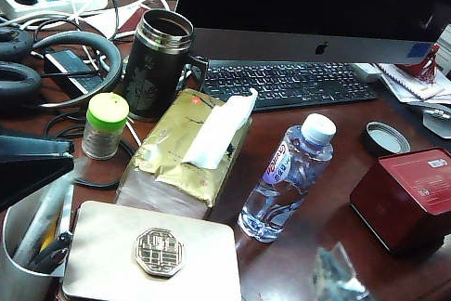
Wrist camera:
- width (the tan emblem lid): 4.3 cm
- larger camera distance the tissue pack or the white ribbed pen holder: the tissue pack
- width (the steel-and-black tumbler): 8.0 cm
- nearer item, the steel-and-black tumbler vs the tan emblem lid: the tan emblem lid
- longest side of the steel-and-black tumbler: 17.0 cm
